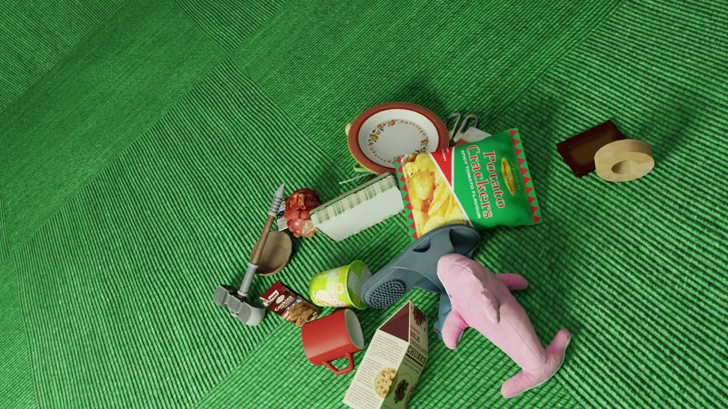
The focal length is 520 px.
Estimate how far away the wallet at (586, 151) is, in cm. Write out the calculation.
Edges: (565, 162), (621, 133)
True span ≈ 12.3 cm
Apparent span = √((621 − 565)² + (162 − 133)²) = 63 px
Distance from the camera = focal length × true span ÷ apparent span = 520 × 12.3 ÷ 63 = 101.5 cm
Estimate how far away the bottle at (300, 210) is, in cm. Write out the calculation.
Edges: (302, 188), (302, 236)
True span ≈ 11.2 cm
Apparent span = 236 − 188 = 48 px
Distance from the camera = focal length × true span ÷ apparent span = 520 × 11.2 ÷ 48 = 121.3 cm
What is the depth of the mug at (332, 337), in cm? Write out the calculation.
Edges: (340, 309), (339, 374)
True span ≈ 12.7 cm
Apparent span = √((340 − 339)² + (374 − 309)²) = 65 px
Distance from the camera = focal length × true span ÷ apparent span = 520 × 12.7 ÷ 65 = 101.6 cm
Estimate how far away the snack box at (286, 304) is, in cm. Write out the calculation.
Edges: (267, 289), (311, 320)
True span ≈ 11.1 cm
Apparent span = √((311 − 267)² + (320 − 289)²) = 54 px
Distance from the camera = focal length × true span ÷ apparent span = 520 × 11.1 ÷ 54 = 106.9 cm
